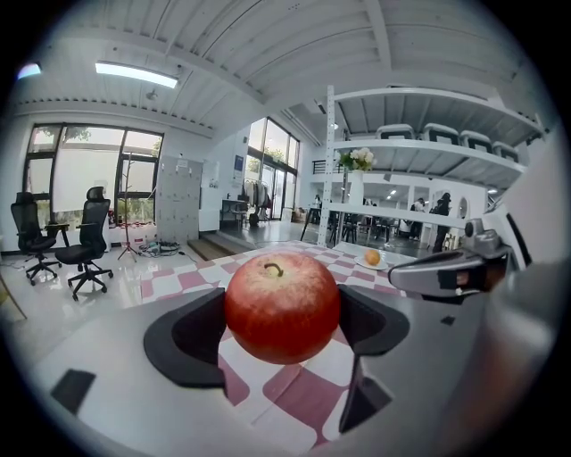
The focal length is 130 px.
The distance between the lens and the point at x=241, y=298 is 0.08 metres.
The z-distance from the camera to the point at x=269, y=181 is 5.31 metres.
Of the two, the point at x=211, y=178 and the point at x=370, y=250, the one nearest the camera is the point at x=370, y=250.
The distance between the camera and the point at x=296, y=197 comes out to 6.38 metres.
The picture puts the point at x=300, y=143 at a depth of 6.06 metres.
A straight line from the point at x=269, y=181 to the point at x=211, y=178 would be 2.76 metres long.
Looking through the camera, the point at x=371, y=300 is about 0.07 metres away.
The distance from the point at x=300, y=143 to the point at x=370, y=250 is 6.95 metres.
